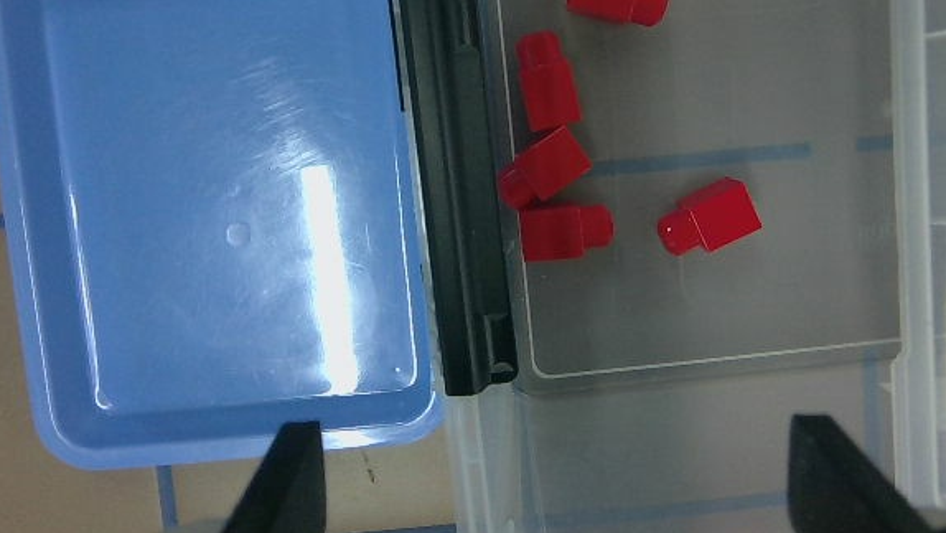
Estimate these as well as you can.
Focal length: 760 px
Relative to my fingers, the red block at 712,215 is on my right.
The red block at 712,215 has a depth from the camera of 47 cm.
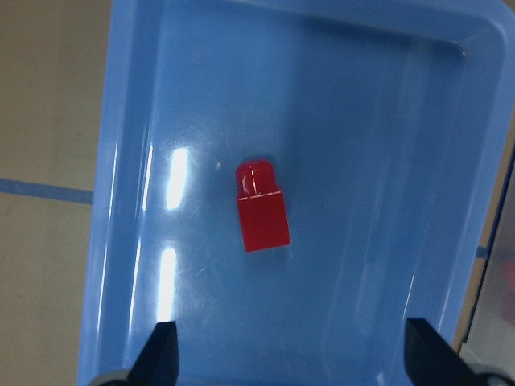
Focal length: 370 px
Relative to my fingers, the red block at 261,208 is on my left.
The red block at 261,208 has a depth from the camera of 25 cm.
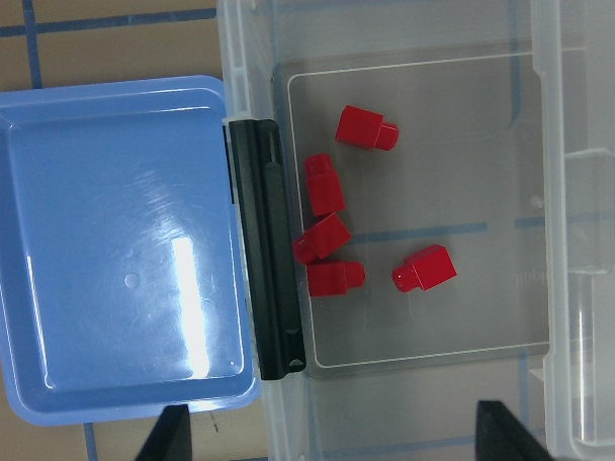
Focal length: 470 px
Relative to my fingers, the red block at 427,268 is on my right.
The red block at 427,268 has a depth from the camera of 46 cm.
